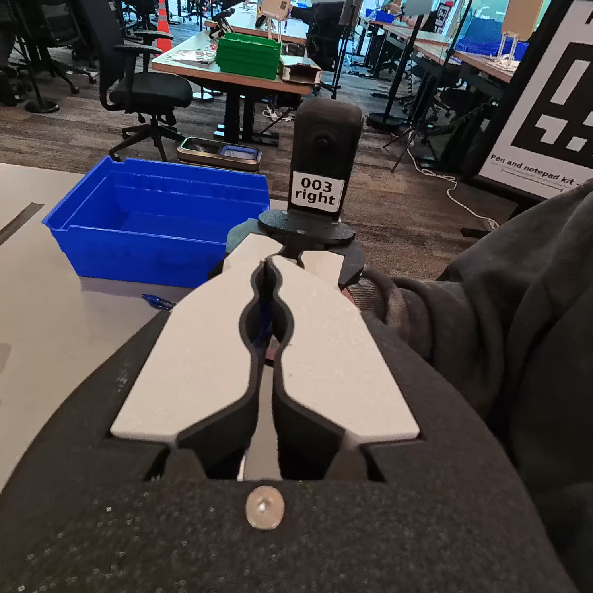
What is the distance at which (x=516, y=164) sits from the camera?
61.5 cm

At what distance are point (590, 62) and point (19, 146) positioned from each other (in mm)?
2884

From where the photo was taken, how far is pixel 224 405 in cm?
6.8

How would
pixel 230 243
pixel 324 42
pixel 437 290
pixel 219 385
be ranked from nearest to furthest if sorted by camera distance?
1. pixel 219 385
2. pixel 230 243
3. pixel 437 290
4. pixel 324 42

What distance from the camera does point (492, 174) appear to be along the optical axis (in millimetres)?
645

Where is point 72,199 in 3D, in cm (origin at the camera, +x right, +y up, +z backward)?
(-32.5, 14.0, -42.7)

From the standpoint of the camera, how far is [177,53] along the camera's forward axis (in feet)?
5.091

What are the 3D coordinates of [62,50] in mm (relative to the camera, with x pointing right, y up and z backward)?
(-2953, 3087, -3643)

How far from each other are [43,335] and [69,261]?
143 mm

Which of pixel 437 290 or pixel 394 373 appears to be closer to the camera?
pixel 394 373

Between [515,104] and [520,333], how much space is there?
424 millimetres

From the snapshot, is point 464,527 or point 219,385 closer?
point 464,527

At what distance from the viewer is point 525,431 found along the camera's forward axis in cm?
37.1

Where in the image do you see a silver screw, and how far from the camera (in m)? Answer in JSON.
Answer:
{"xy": [264, 509], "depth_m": 0.053}

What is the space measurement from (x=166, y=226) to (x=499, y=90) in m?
2.260

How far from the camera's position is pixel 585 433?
31.4 cm

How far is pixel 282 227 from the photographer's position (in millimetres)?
226

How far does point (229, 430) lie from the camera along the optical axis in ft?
0.227
